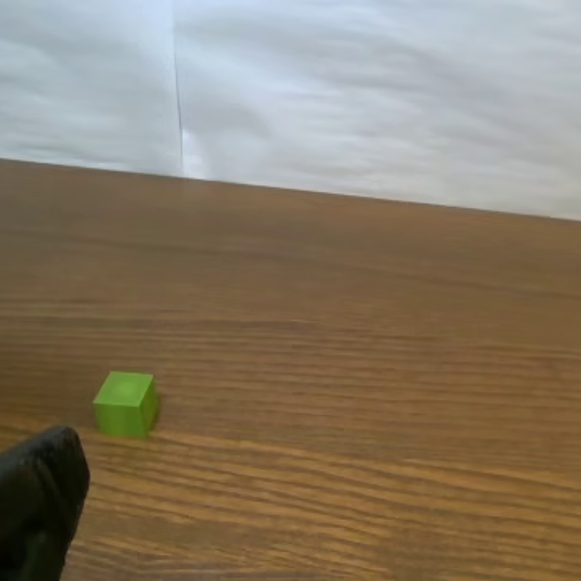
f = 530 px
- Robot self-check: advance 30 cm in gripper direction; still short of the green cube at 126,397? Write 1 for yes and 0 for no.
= 0
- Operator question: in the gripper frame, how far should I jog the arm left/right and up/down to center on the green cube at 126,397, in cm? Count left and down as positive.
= [12.7, 12.1]
